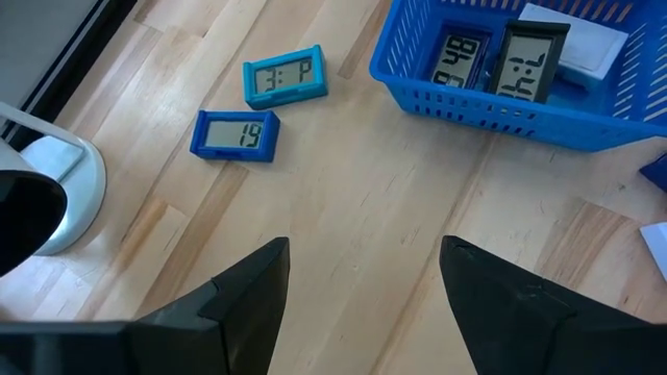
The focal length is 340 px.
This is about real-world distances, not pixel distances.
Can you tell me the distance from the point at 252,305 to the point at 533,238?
189 mm

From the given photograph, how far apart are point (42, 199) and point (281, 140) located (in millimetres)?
158

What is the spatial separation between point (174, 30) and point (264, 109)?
13.2 centimetres

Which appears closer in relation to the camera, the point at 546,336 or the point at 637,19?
the point at 546,336

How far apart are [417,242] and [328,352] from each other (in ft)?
0.293

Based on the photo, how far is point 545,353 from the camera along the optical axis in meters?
0.061

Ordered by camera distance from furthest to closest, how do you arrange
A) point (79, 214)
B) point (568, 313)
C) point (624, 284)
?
point (79, 214) > point (624, 284) > point (568, 313)

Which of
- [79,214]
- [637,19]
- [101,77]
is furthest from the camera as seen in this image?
[101,77]

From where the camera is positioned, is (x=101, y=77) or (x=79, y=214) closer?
(x=79, y=214)

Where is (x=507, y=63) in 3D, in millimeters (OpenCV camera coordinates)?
(106, -79, 208)

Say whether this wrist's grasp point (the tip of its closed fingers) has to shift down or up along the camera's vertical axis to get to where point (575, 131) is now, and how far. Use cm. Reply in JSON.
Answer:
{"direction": "up", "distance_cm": 5.1}

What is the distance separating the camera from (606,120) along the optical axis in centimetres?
15.8

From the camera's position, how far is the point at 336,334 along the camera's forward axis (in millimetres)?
213

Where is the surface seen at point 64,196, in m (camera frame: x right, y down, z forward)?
(-0.174, 0.003, 0.212)

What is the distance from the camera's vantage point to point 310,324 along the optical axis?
0.715 feet

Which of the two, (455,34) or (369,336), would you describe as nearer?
(369,336)

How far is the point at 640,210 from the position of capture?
0.194 metres

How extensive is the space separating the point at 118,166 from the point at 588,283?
0.349m

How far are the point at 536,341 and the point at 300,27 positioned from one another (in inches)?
10.95

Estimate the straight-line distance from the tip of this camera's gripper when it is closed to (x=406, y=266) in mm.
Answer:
114

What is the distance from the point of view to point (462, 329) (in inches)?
3.63

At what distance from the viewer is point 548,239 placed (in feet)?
0.657

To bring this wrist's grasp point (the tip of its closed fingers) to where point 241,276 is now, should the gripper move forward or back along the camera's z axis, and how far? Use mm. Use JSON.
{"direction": "back", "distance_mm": 34}

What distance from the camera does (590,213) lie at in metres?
0.199

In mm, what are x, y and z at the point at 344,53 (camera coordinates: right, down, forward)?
(6, -107, 263)

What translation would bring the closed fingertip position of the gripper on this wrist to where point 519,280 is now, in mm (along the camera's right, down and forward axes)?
(30, 1, -36)

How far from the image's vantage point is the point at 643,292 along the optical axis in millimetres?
184
